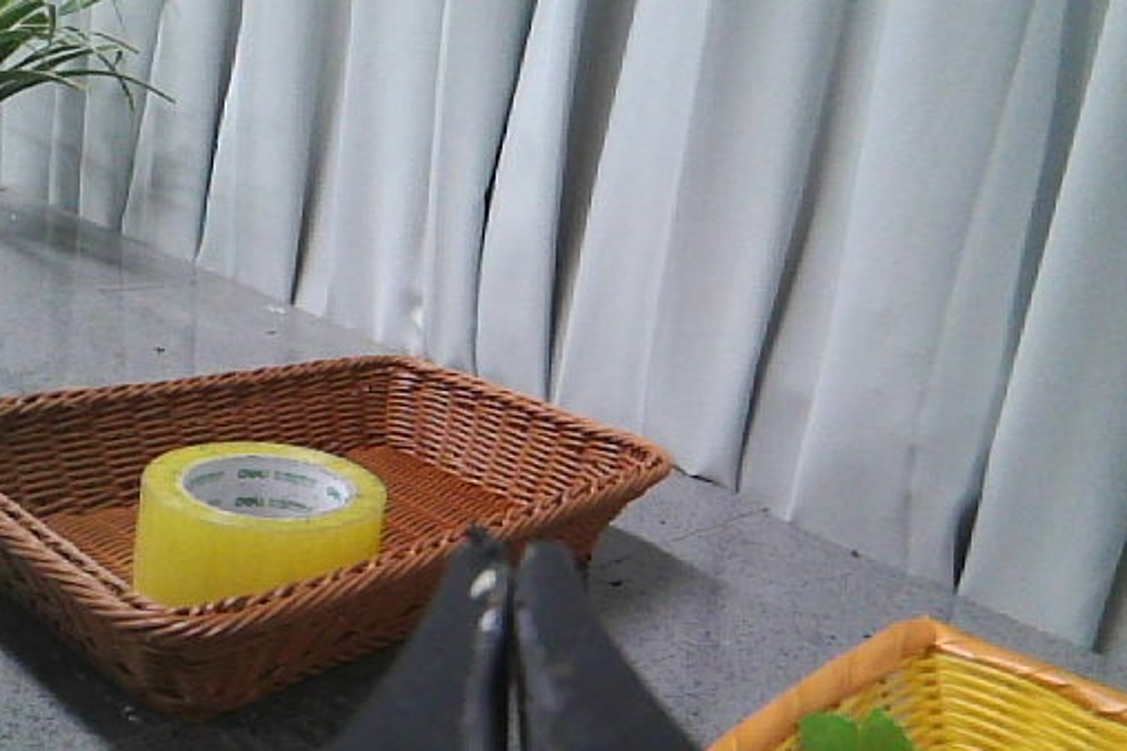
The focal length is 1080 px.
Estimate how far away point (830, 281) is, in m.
0.732
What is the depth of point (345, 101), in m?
1.031
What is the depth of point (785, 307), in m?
0.759
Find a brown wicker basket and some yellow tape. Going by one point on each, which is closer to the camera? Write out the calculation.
Brown wicker basket: pixel (36, 474), depth ≈ 55.0 cm
Yellow tape: pixel (238, 518), depth ≈ 45.7 cm
Comparison: 45.7 < 55.0
Answer: yellow tape
